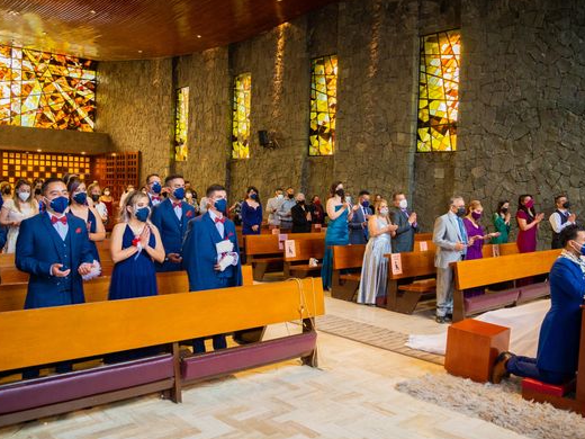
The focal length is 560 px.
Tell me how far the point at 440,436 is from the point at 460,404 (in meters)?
0.61

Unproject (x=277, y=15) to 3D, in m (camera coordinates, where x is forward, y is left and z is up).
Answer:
(14.82, 0.41, 5.40)

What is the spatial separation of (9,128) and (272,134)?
1045 cm

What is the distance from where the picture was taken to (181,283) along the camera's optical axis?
526 centimetres

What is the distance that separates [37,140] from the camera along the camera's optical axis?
20.5 m

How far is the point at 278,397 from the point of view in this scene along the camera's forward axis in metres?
4.17

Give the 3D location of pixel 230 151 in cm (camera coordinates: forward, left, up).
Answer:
(1761, 197, 215)

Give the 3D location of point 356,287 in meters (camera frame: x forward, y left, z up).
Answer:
(8.24, -0.93, -1.00)

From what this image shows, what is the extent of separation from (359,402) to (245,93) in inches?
563

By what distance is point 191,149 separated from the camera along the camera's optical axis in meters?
18.9

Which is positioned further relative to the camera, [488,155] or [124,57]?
[124,57]

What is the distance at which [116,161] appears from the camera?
2197 centimetres

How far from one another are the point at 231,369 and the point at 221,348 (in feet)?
1.27

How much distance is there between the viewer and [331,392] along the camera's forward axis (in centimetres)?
433

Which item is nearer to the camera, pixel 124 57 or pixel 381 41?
pixel 381 41

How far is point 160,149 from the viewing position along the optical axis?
20.2m

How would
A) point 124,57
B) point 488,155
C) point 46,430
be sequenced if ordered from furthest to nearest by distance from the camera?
point 124,57 → point 488,155 → point 46,430

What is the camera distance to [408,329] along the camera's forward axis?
6589mm

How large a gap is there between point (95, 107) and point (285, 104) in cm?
1096

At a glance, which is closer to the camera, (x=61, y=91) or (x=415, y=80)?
(x=415, y=80)

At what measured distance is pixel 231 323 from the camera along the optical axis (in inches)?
169

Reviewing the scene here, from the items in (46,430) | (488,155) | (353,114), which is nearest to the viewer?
(46,430)

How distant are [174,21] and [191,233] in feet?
39.7
